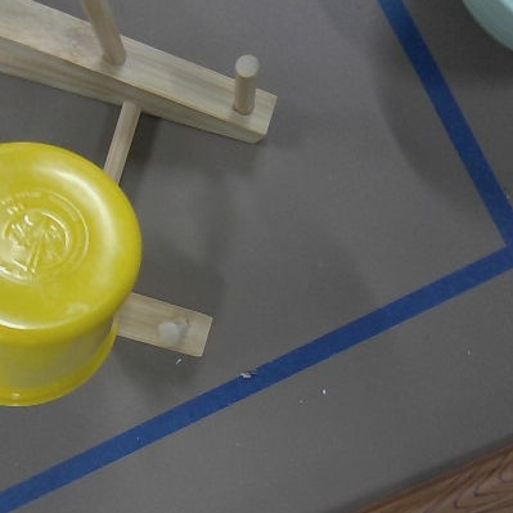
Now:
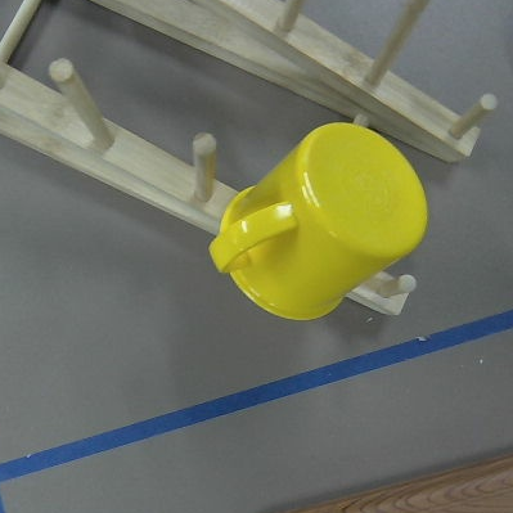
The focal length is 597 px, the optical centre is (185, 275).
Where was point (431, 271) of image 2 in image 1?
[245, 287]
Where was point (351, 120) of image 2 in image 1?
[119, 109]
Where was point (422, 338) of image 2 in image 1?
[246, 375]
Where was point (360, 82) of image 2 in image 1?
[97, 64]
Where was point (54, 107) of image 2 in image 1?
out of view
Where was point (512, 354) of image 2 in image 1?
[363, 376]
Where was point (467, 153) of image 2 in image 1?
[263, 130]
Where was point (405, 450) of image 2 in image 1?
out of view
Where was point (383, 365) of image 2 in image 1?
[204, 416]
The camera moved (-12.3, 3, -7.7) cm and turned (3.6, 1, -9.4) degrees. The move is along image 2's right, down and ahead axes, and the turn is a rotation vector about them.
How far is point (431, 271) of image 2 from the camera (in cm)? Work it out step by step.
Same point in image 1: (245, 287)
Lens distortion: small
Corrected for the turn = (245, 287) rotated by (-3.6, -1, 9.4) degrees = (229, 333)
Shift in x = 229 − 431 = -202 px
Pixels from centre = 229 − 185 = 44 px
Depth = (focal length × move right − pixels from centre × move ahead) / shift = (597 × (-12.3) − 44 × (-7.7)) / (-202) = (-7343.1 − (-338.8)) / (-202) = -7004.3 / (-202) = 34.7 cm
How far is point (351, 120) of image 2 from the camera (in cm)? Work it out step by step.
Same point in image 1: (119, 109)
Lens distortion: small
Corrected for the turn = (119, 109) rotated by (-3.6, -1, 9.4) degrees = (134, 139)
Shift in x = 134 − 351 = -217 px
Pixels from centre = 134 − 185 = -51 px
Depth = (focal length × move right − pixels from centre × move ahead) / shift = (597 × (-12.3) − (-51) × (-7.7)) / (-217) = (-7343.1 − 392.7) / (-217) = -7735.8 / (-217) = 35.6 cm
